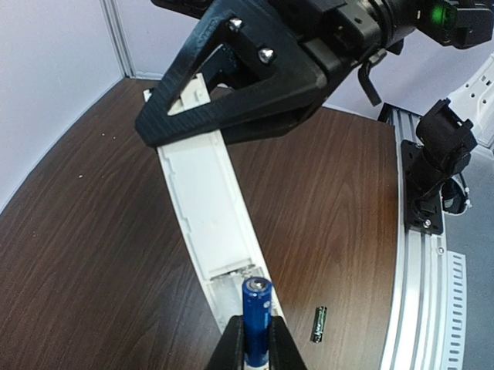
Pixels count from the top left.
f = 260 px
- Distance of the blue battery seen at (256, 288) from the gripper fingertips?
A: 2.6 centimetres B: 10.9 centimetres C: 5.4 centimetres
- A
